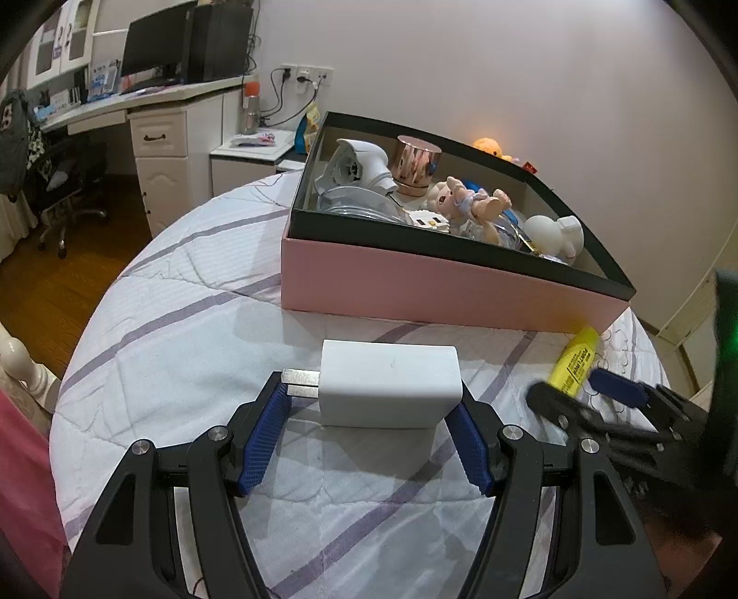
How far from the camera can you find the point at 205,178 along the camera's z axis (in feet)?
3.12

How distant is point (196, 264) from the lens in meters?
0.15

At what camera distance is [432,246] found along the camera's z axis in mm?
122

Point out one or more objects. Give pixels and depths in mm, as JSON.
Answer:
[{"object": "charger", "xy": [389, 390], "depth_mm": 90}]

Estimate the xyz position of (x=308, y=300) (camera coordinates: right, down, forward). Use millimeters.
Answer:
(-27, -1, 141)

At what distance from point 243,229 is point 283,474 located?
156 millimetres

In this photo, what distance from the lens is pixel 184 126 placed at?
0.68 m

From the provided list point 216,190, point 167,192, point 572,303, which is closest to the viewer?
point 572,303

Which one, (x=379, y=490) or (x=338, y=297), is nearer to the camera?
(x=379, y=490)

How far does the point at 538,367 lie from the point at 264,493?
171 mm

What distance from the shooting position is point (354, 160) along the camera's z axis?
19.1 cm

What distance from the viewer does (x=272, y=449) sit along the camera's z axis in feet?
0.29

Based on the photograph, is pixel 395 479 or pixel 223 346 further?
pixel 223 346

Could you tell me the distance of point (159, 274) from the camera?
13.7 centimetres

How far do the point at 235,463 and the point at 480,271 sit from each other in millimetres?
130

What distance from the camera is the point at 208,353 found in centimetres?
11.6

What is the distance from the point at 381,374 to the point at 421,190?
0.728 feet

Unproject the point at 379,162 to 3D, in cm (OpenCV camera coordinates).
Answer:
(1.4, -10.6, 19.7)
